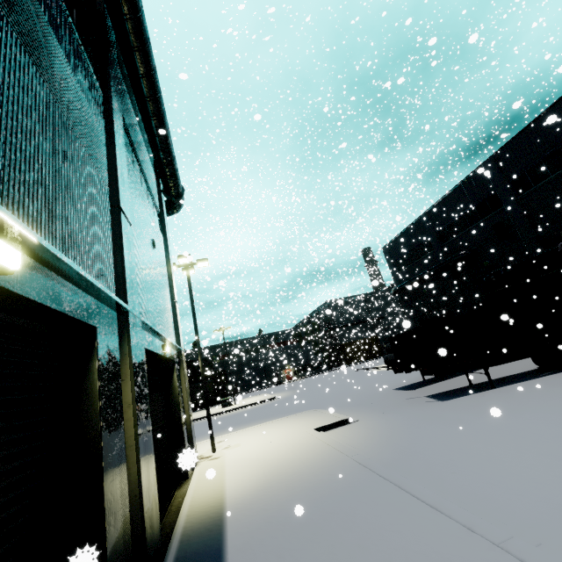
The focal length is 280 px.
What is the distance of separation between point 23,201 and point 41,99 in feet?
6.50

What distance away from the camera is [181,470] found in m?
10.8

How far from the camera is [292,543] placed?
511 centimetres

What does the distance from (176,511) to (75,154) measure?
371 inches

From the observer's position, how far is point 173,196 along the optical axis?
15648mm

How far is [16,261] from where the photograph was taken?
2.68 meters

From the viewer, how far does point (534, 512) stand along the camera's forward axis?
15.8 feet

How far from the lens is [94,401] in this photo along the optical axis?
4.31m

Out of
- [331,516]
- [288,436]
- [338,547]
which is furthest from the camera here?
[288,436]

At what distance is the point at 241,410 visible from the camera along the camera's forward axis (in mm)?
30078

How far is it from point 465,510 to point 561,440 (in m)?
4.46

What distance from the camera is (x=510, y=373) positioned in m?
16.0

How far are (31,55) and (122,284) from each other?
3.82 metres

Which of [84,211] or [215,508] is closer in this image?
[84,211]

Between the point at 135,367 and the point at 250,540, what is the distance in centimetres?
411

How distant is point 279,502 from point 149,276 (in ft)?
25.4

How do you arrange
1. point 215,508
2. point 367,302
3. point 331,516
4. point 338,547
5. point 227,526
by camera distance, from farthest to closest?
point 367,302, point 215,508, point 227,526, point 331,516, point 338,547

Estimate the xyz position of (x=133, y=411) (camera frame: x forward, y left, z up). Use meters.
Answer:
(5.25, 2.77, -2.44)

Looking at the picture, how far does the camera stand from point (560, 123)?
18.2m

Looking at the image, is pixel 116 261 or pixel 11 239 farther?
pixel 116 261

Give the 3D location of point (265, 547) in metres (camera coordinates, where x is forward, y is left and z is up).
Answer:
(5.21, 0.28, -4.94)

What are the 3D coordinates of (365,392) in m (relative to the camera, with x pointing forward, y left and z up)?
(21.64, -6.53, -8.62)

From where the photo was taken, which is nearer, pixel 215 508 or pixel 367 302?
pixel 215 508
